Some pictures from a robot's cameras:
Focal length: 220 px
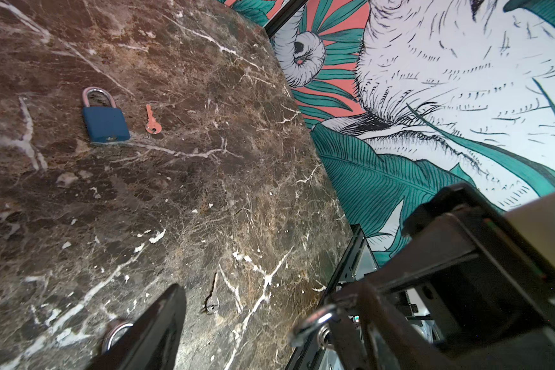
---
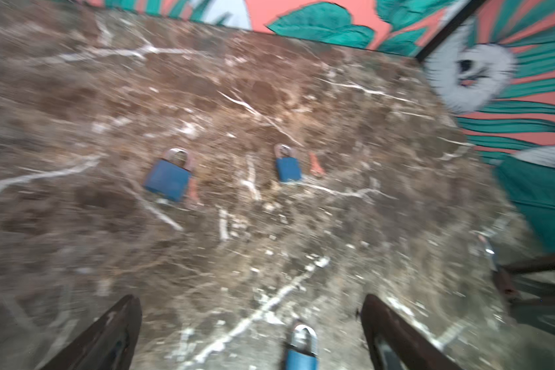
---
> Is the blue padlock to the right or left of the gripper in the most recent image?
left
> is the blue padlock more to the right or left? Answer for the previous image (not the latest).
left
